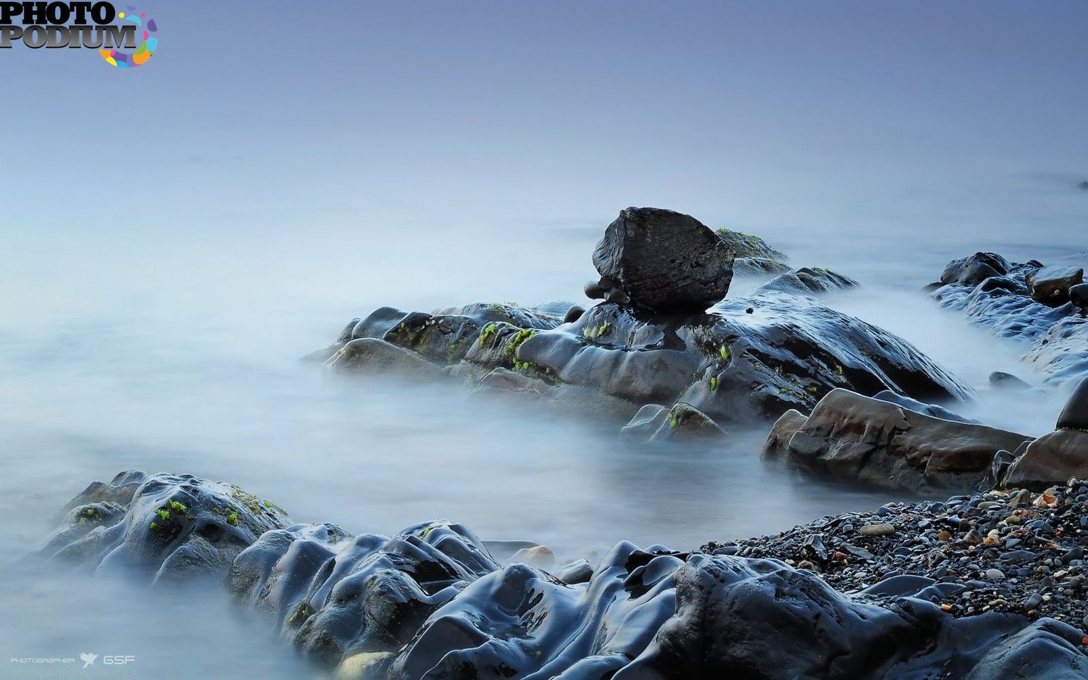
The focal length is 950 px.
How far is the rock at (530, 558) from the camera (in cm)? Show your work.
Endpoints: (511, 556), (554, 566)
True size ≈ 28.8 cm
Apparent size = √((554 - 511)² + (566 - 556)²) = 44 px
Depth = focal length · true size / apparent size = 950 · 28.8 / 44 = 621.8 cm
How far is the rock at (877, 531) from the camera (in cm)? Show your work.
Endpoints: (859, 531), (895, 529)
True size ≈ 18.9 cm
Apparent size = √((895 - 859)² + (531 - 529)²) = 36 px
Depth = focal length · true size / apparent size = 950 · 18.9 / 36 = 498.8 cm
